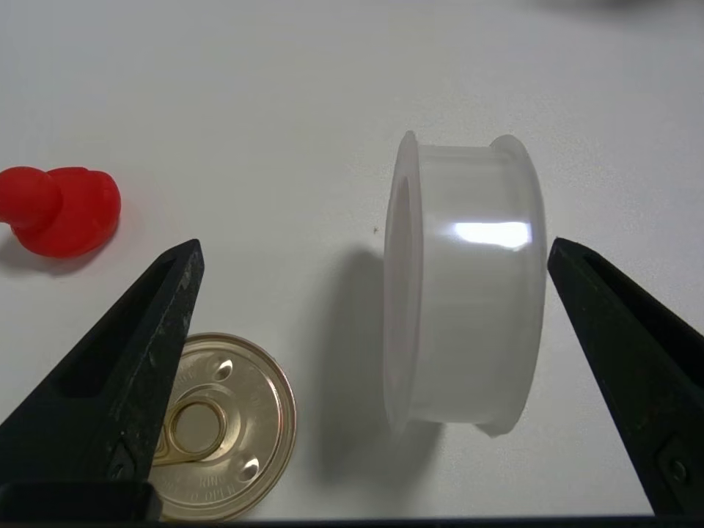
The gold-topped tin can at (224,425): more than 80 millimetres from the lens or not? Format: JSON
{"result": true}
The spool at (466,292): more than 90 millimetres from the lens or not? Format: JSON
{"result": true}
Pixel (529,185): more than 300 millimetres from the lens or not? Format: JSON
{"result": false}
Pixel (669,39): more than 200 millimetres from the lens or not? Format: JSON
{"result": true}
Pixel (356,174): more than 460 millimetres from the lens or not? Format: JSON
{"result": false}
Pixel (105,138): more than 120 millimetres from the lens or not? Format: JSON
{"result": true}
